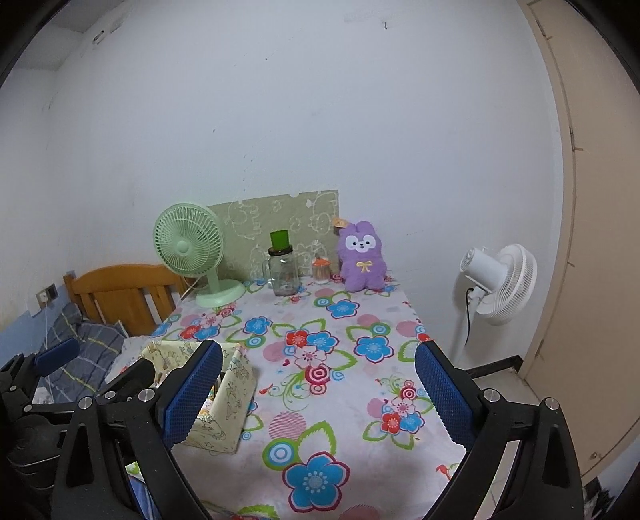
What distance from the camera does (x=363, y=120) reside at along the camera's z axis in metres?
0.657

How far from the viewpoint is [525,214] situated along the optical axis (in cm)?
74.0

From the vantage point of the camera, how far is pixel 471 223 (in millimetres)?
771

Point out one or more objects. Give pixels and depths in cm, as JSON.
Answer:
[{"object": "white floor fan", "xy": [500, 284], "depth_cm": 63.6}, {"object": "box", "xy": [224, 404], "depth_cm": 27.2}]

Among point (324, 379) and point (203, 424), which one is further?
point (324, 379)

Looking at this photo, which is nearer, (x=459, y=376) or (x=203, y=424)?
(x=459, y=376)

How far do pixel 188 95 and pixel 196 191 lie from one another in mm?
371

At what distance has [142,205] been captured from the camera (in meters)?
0.751

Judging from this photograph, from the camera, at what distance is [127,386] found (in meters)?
0.094

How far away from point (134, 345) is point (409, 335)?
2.834ft

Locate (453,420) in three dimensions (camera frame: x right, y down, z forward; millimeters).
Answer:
(48, 52, 67)

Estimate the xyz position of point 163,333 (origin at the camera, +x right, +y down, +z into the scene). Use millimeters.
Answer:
(-428, 165, 573)

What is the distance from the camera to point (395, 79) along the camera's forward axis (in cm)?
58.9

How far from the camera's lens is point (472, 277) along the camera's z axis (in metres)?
0.685

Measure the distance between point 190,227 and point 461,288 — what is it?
968mm

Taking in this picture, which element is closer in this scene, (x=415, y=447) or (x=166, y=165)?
(x=415, y=447)

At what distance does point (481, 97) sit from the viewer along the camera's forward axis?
578 mm

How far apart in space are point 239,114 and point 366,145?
423 millimetres
